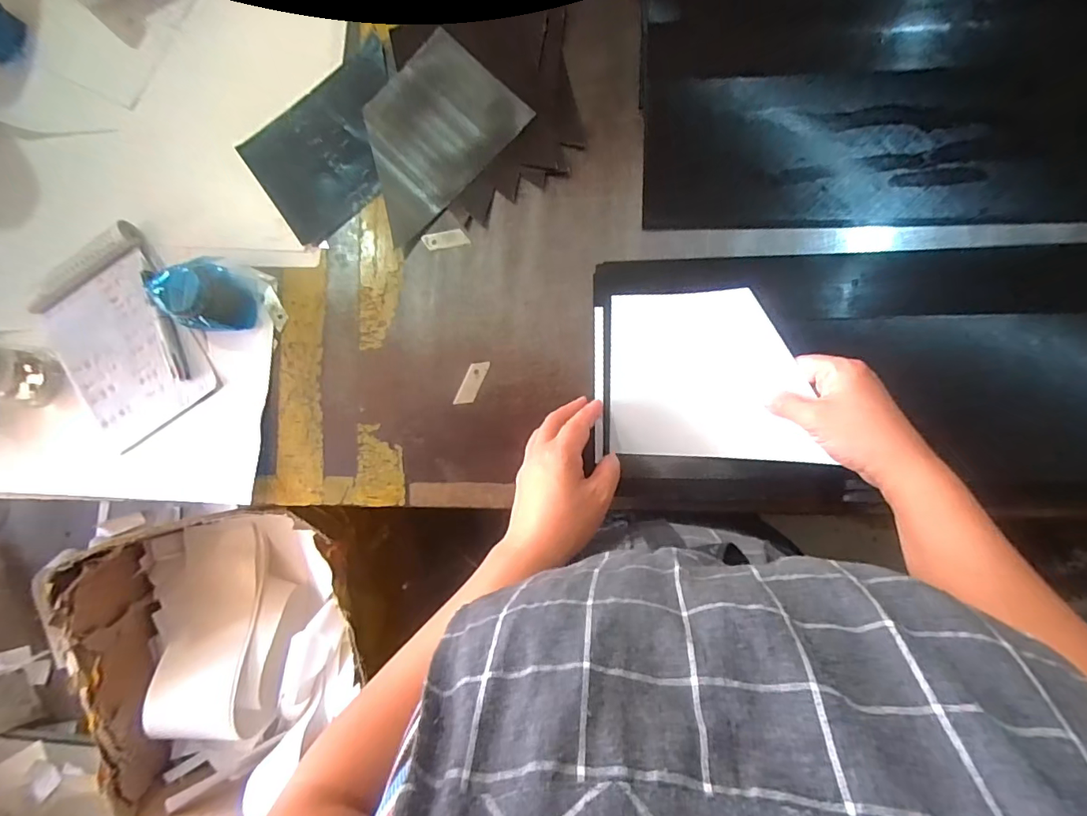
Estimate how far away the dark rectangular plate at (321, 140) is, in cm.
52.5
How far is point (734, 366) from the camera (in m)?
0.422
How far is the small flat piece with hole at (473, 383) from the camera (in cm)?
48.3
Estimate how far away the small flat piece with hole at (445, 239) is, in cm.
49.9
